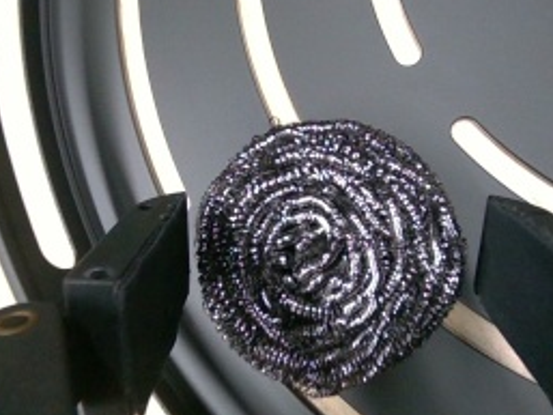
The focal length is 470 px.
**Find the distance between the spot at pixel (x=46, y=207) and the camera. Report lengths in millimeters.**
Roughly 153 mm from the viewpoint.

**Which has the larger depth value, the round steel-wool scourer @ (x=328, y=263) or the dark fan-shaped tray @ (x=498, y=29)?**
The dark fan-shaped tray is deeper.

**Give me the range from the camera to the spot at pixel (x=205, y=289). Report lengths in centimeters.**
It's 8.6 cm away.

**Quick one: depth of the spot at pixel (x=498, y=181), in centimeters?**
Depth: 12.6 cm.

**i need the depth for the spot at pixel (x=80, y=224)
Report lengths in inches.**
I'd say 5.9 in.

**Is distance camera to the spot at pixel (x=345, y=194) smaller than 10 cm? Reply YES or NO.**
YES

